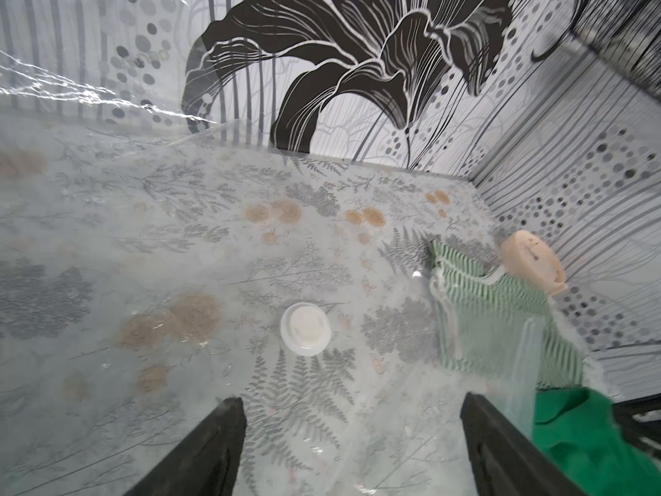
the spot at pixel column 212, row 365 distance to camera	0.249 m.
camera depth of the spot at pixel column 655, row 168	0.455 m.
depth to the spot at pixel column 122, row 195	0.305 m.
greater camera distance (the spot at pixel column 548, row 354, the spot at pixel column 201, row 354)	The spot at pixel column 548, row 354.
